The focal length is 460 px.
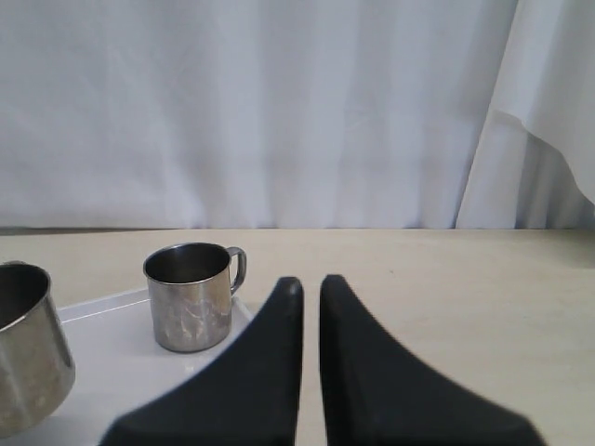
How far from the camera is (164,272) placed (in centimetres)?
46.1

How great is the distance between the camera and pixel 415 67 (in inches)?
25.36

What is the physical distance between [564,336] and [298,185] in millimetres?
394

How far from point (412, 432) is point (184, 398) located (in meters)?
0.030

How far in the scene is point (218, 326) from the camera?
1.478 feet

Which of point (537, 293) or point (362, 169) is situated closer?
point (537, 293)

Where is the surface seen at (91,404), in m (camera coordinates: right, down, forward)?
(-0.169, 0.164, 0.381)

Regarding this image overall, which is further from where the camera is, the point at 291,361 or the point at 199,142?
the point at 199,142

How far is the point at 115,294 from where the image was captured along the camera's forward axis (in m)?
0.538

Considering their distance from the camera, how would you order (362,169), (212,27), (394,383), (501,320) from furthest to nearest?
(362,169) → (212,27) → (501,320) → (394,383)

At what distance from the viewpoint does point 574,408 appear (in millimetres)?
397

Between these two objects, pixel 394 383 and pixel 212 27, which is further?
pixel 212 27

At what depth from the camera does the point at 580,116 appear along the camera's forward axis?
0.632m

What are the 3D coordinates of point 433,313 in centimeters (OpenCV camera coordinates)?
(15.6, 12.4, 52.5)

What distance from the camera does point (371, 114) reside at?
669 mm

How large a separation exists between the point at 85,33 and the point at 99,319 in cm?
35.5

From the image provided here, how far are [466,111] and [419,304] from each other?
30.9cm

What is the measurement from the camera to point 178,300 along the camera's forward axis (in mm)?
416

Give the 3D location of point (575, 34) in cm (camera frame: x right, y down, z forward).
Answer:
(37.7, -23.1, 62.6)

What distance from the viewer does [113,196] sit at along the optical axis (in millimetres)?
678

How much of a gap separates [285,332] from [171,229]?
0.659 m

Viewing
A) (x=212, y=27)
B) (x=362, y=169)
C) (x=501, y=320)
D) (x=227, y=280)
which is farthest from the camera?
(x=362, y=169)

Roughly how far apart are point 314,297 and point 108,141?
0.362 meters
